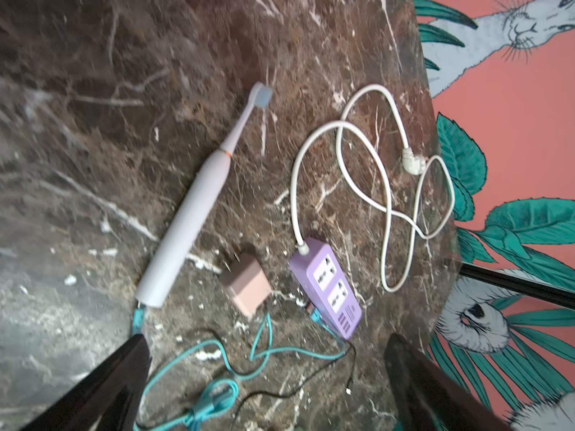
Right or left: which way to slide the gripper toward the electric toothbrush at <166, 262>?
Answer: Left, as far as I can tell.
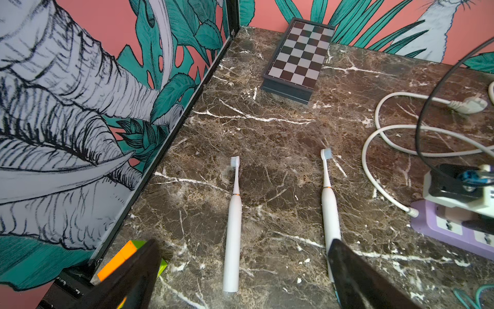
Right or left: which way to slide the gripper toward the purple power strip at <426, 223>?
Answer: Right, as far as I can tell.
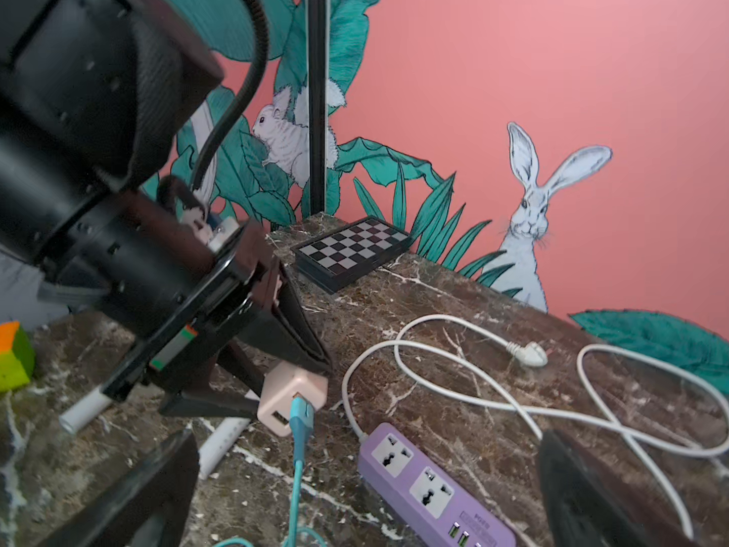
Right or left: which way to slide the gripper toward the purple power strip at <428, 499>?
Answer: Right, as far as I can tell.
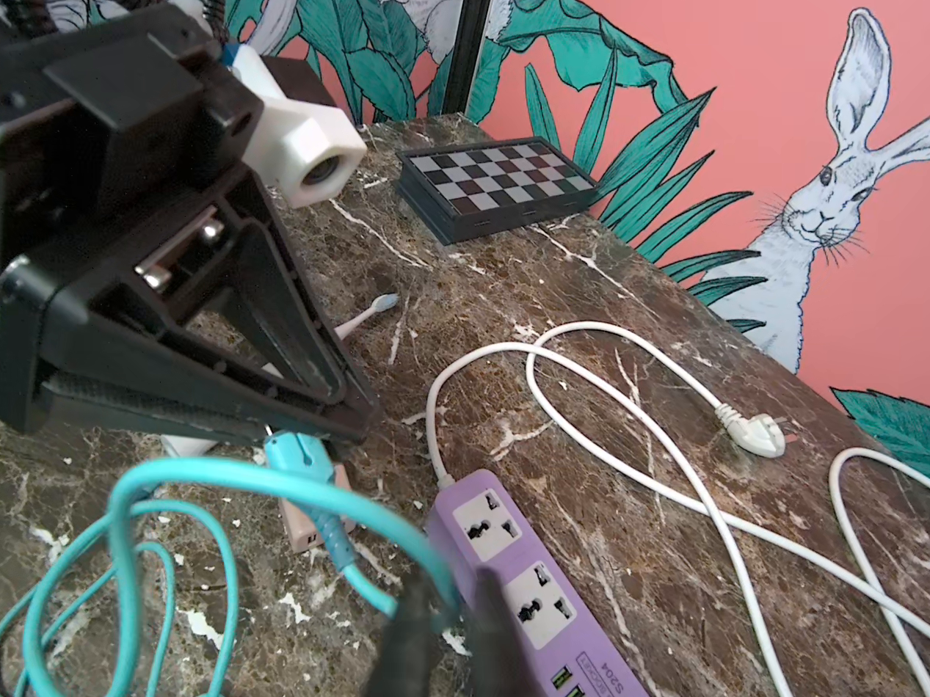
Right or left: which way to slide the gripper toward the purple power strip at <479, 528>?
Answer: Right, as far as I can tell.
